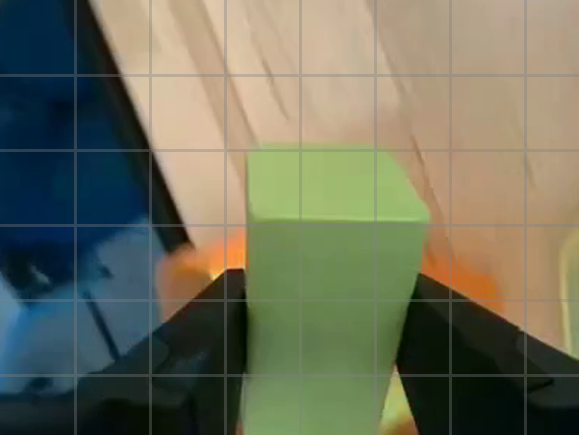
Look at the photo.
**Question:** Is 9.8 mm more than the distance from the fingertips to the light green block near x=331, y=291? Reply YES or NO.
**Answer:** NO

